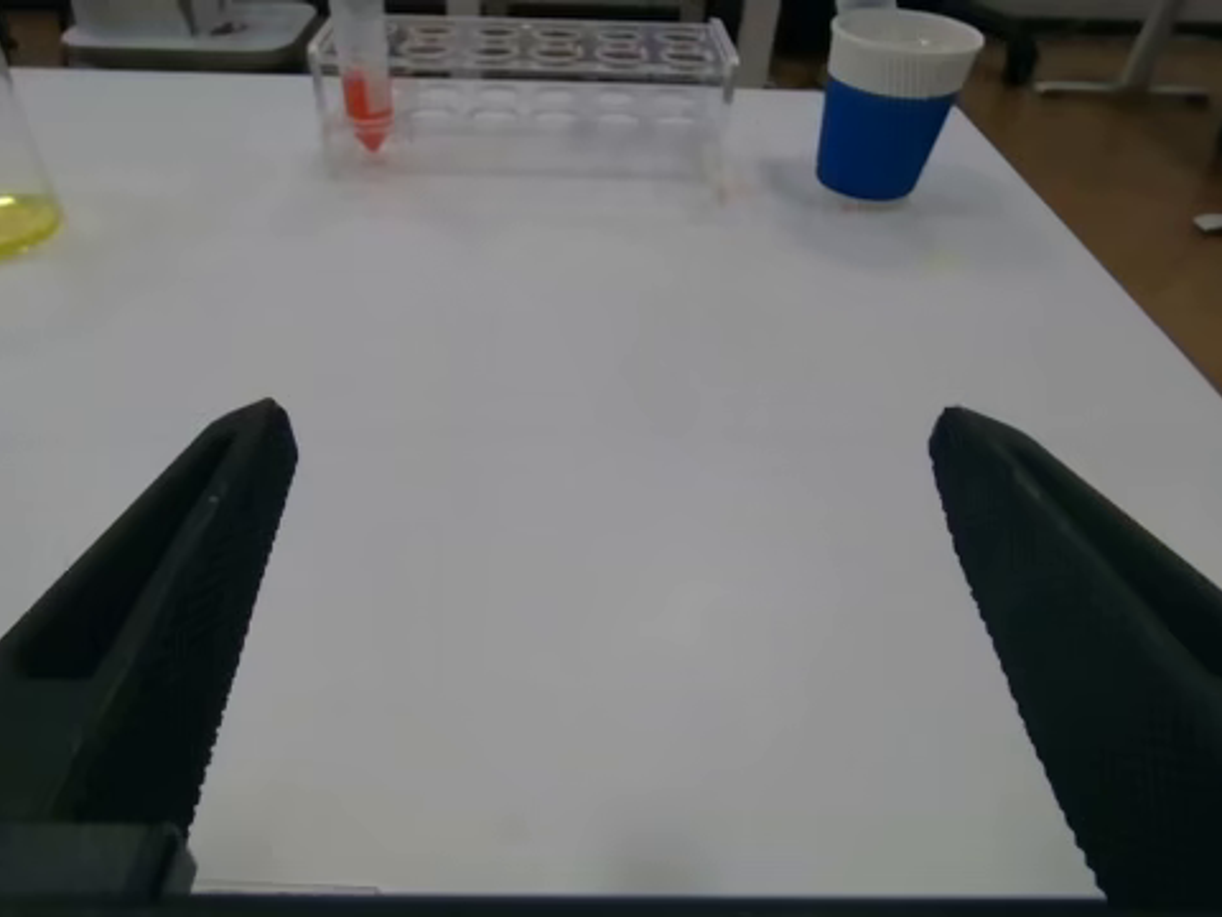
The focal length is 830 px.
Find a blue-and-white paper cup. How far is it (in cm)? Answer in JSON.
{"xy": [899, 52], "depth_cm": 41.6}
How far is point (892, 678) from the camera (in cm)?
26.2
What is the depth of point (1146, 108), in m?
2.60
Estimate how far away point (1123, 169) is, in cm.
226.5
